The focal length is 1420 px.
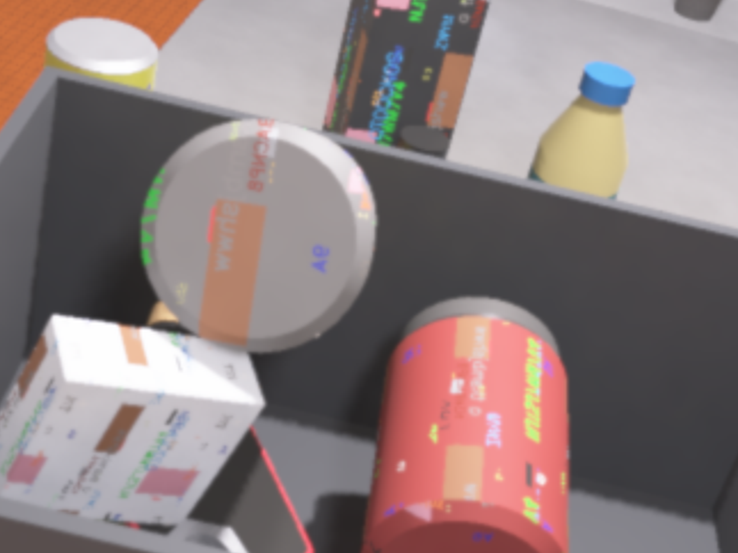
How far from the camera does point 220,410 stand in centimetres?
51.3

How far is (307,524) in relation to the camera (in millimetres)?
706

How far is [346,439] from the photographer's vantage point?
766 millimetres

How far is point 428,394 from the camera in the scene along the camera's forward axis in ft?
2.02

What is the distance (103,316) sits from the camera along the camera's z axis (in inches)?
29.79
